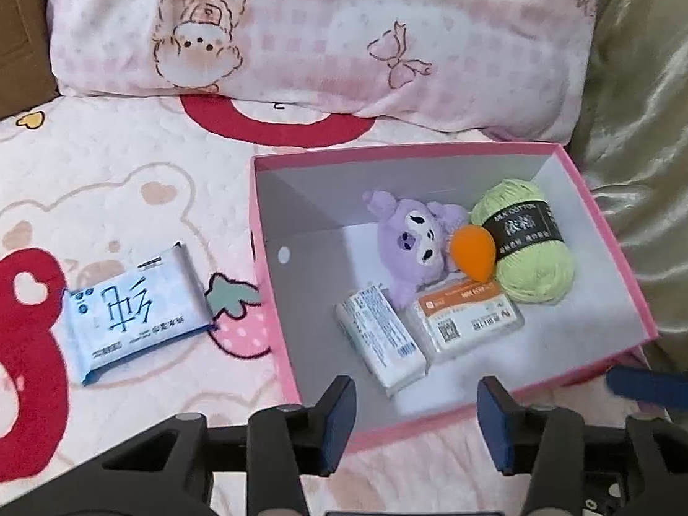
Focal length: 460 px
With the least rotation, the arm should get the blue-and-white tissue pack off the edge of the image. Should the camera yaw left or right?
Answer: right
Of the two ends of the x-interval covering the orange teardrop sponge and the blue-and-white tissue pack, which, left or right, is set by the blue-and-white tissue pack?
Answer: left
